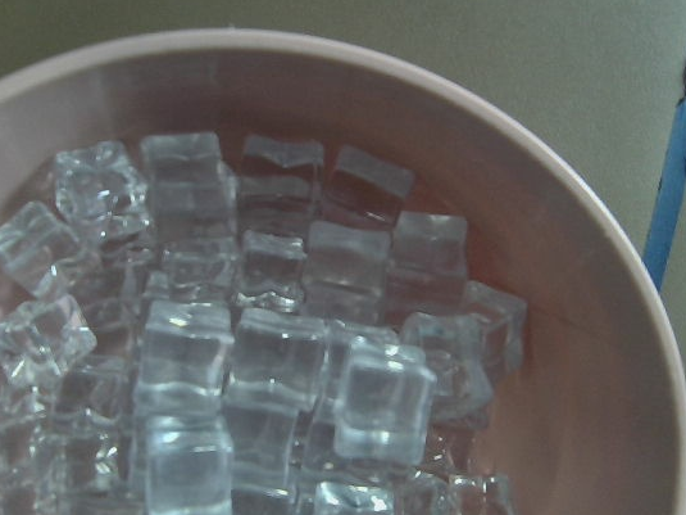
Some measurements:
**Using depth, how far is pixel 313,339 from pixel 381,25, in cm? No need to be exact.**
Somewhere around 11 cm.

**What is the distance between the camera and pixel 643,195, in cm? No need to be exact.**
About 23 cm from the camera.

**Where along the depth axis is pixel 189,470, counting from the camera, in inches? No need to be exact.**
Its depth is about 6 in.

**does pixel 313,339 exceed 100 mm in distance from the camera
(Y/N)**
Y

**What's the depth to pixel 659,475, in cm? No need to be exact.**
Approximately 14 cm.

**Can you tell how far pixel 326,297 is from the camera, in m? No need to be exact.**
Around 0.17 m.

